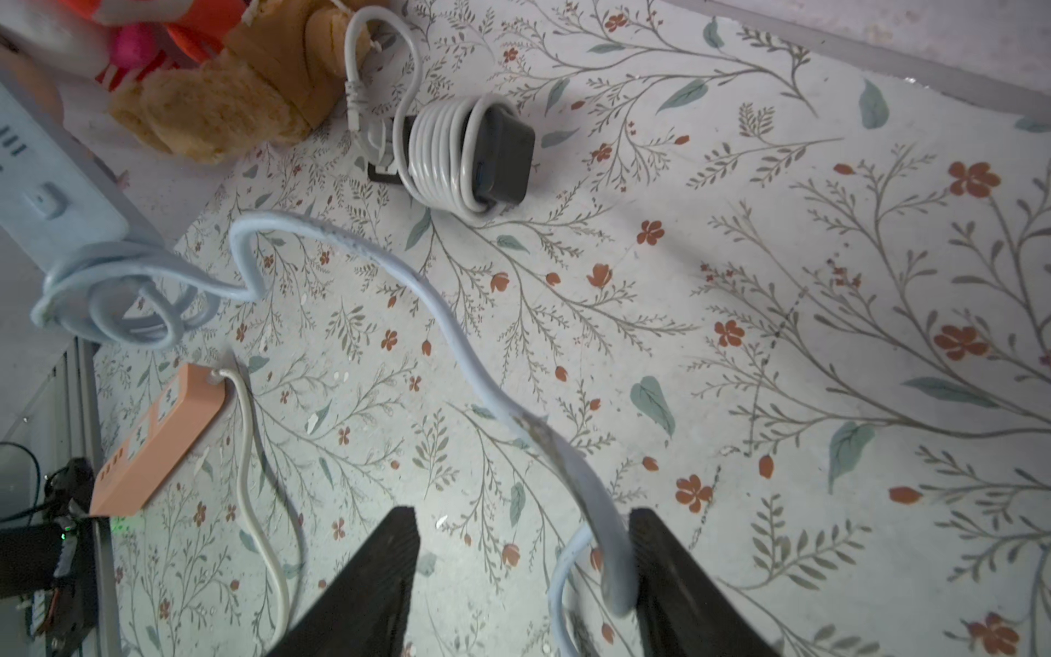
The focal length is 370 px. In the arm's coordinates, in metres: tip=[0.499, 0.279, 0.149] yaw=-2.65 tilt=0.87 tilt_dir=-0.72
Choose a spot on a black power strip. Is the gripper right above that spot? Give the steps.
Black power strip: at (507, 159)
Where the gripper would land: (611, 493)
Offset right in the image ~ -0.041 m
Offset up in the image ~ 0.183 m
Image right, in the arm's axes = (cos(yaw), sin(yaw)) = (cos(-2.65), sin(-2.65)) = (-0.882, -0.472)
Image up, in the arm's axes = (-sin(yaw), cos(yaw)) = (0.472, -0.882)
Move = offset right * image right + offset up * image up = -0.041 * (-0.882, -0.472) + 0.183 * (0.472, -0.882) = (0.123, -0.142) m
Goal = tip + move = (0.499, 0.279) + (0.123, -0.142) = (0.622, 0.137) m
Distance to move = sqrt(0.123**2 + (-0.142)**2) = 0.188 m
Lined up (within 0.02 m)? 0.188 >= 0.02, so no
